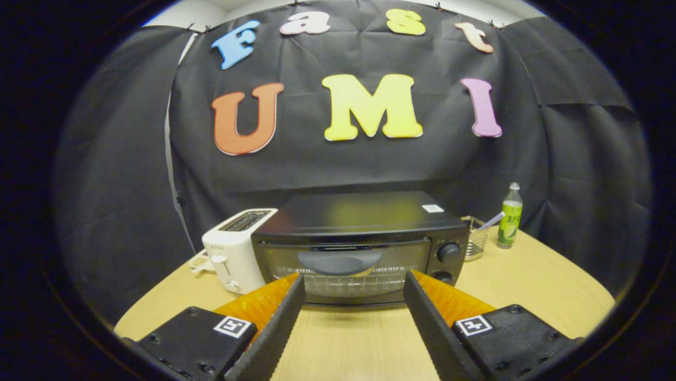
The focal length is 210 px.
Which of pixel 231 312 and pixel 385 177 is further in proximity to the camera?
pixel 385 177

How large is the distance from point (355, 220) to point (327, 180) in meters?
0.404

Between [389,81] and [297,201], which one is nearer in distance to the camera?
[297,201]

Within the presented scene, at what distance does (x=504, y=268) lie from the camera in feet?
1.045

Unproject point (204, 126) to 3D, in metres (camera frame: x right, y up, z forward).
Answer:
(-0.564, 0.317, 0.693)

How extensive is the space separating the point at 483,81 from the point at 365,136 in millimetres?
642

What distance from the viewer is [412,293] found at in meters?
0.114

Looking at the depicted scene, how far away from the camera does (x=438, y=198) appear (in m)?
0.669

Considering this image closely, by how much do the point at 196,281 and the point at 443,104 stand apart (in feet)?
3.379

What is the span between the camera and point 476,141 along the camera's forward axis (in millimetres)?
634

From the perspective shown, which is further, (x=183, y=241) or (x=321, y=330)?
(x=183, y=241)

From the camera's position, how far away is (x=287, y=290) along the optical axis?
0.387ft

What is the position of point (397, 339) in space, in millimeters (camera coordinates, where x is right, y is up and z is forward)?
(82, -252, 216)

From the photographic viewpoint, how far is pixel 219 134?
69.4 centimetres

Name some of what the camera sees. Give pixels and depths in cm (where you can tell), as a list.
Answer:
- green bottle (511, 215): 38.3 cm
- small wire basket (477, 237)
- curved handle (339, 260)
- black toaster oven (359, 244): 24.7 cm
- wooden table (531, 276)
- white slot toaster (233, 251): 31.2 cm

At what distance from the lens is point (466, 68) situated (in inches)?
24.40

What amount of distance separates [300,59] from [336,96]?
0.913 ft

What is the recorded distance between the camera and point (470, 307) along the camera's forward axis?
0.075 meters
